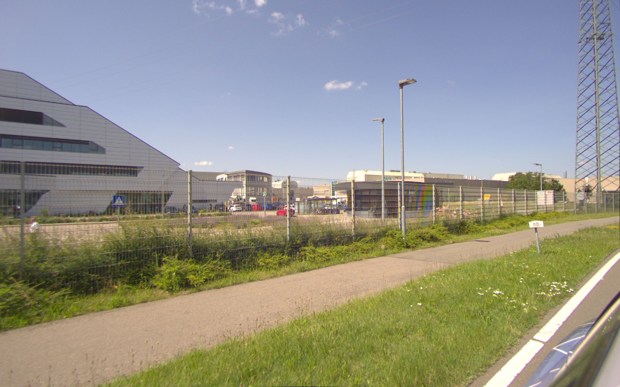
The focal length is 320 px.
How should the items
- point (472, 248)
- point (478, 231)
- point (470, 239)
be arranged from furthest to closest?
point (478, 231) → point (470, 239) → point (472, 248)

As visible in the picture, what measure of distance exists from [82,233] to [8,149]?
62844 mm

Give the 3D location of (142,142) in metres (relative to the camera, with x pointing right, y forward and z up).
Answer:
(-31.43, 61.68, 8.74)

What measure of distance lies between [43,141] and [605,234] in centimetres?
6964

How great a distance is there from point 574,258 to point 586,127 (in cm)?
5397

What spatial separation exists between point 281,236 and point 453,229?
911 cm

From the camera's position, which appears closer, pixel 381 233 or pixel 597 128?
pixel 381 233

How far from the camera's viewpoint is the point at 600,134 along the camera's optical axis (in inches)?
1713

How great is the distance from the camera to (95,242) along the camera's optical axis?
5614 mm

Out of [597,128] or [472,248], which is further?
[597,128]

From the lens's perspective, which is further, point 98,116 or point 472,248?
point 98,116

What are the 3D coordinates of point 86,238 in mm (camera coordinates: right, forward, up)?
(-3945, 5773, -842)

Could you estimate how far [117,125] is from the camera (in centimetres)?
5945

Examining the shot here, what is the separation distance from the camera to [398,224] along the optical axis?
37.9ft

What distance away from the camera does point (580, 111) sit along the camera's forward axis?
4663 centimetres

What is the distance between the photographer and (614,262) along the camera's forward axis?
23.9 feet

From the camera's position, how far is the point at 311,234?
28.7 feet

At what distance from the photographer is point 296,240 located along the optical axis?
7.96m

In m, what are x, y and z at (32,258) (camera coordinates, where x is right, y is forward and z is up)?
(-4.43, 5.19, -1.07)

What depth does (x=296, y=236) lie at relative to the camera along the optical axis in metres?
8.08

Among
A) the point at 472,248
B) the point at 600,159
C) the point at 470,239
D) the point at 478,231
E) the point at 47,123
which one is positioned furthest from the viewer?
the point at 47,123

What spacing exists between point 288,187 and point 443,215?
340 inches

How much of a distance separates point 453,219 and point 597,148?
45.5 meters
